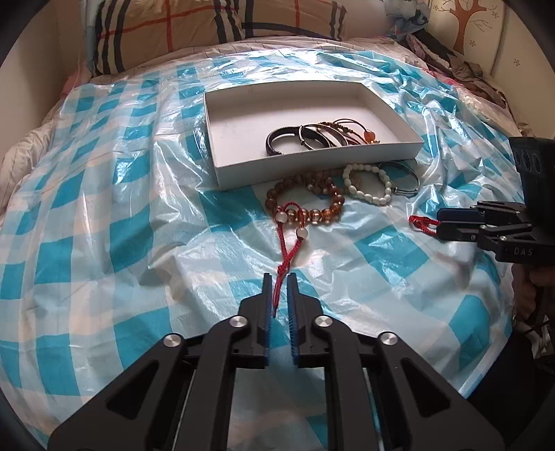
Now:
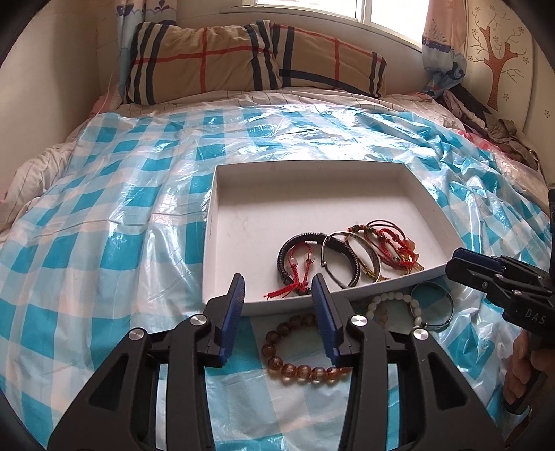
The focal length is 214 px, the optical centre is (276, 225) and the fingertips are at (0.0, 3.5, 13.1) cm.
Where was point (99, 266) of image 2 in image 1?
[111, 184]
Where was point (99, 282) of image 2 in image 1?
[113, 195]
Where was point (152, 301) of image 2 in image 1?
[168, 187]
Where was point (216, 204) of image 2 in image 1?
[208, 120]
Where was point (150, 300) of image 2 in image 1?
[166, 187]
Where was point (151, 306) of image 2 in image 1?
[168, 190]
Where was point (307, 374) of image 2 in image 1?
[306, 216]
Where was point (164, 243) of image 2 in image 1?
[170, 150]
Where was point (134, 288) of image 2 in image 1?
[148, 185]
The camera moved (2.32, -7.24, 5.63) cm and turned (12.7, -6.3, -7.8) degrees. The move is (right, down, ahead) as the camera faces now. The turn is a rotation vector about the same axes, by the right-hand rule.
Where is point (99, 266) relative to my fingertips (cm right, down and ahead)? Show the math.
Same point in image 1: (111, 184)
Lens distortion: too large to triangulate
Estimated depth ≈ 17.0 cm
Right of the camera ≈ -19.2 cm
Down from the camera ≈ 4.4 cm
From the fingertips = (right, down, depth) - fingertips = (-19.2, 4.4, 17.0) - (0.0, 3.5, 13.1) = (-19.2, 0.9, 3.9) cm
Would the fingertips close on that exact spot? no
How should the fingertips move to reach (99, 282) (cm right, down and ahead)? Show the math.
Same point in image 1: (113, 195)
Lens distortion: too large to triangulate
Estimated depth ≈ 16.0 cm
Right of the camera ≈ -18.4 cm
Down from the camera ≈ 5.9 cm
From the fingertips = (right, down, depth) - fingertips = (-18.4, 5.9, 16.0) - (0.0, 3.5, 13.1) = (-18.4, 2.4, 2.9) cm
Would the fingertips close on that exact spot? no
